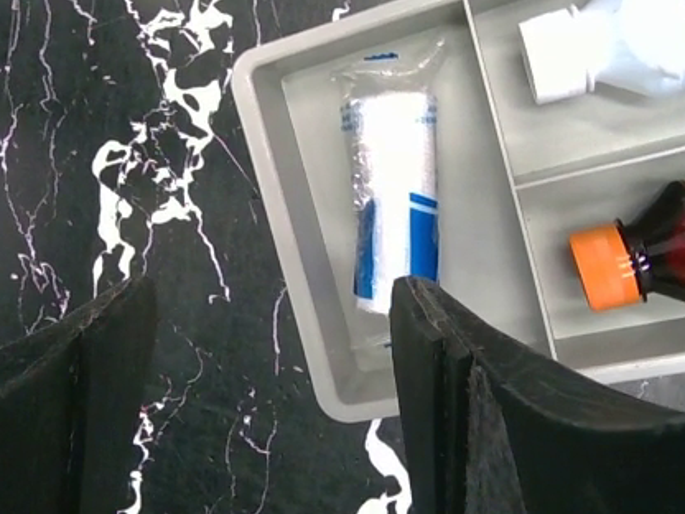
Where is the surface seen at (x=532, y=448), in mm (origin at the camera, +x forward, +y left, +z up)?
(67, -19, -19)

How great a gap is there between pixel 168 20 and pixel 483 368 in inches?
9.18

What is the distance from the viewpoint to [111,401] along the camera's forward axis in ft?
0.361

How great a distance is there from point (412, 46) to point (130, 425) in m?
0.177

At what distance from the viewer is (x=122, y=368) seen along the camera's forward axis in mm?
117

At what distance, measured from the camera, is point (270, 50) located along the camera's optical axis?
0.227 meters

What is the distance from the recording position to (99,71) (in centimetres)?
28.1

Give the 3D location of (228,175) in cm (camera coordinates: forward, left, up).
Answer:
(27.7, 5.0, 3.5)

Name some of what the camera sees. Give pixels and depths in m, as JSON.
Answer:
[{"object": "grey tray", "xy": [307, 290], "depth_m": 0.243}, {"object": "wrapped bandage roll", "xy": [389, 198], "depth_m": 0.232}, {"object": "orange cap", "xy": [606, 267], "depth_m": 0.216}]

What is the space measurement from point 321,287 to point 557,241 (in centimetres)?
9.2

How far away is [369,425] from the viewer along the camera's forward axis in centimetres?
28.5

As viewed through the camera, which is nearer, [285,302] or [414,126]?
[414,126]

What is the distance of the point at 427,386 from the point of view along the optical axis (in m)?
0.114

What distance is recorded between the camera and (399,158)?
0.229m

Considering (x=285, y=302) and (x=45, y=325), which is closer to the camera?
(x=285, y=302)

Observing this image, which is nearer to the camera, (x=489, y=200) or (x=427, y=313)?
(x=427, y=313)

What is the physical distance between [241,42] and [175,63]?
0.032 m

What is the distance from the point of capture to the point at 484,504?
0.083m
